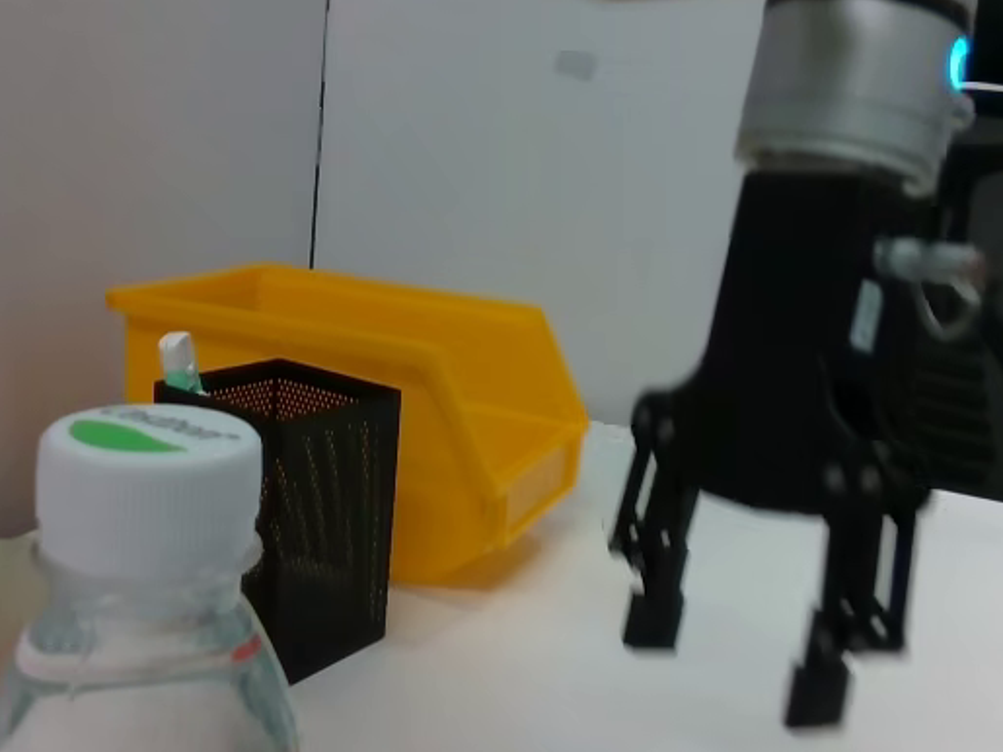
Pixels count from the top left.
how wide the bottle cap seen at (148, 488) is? 1.2 inches
